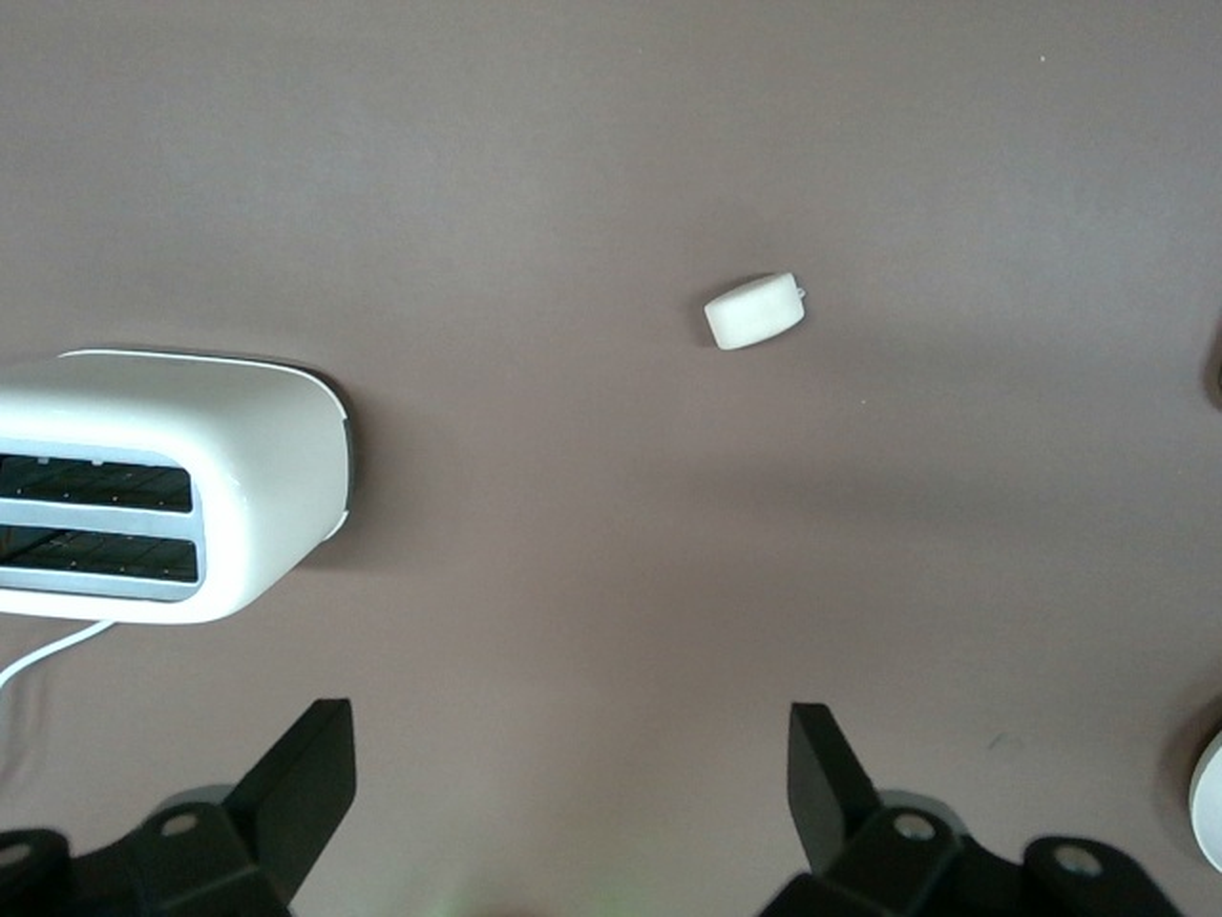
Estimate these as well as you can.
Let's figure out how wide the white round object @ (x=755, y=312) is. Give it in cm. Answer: 3.9
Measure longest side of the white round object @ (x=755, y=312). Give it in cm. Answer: 6.6
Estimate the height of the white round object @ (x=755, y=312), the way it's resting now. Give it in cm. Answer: 3.4
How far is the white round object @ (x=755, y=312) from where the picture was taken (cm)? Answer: 49.0
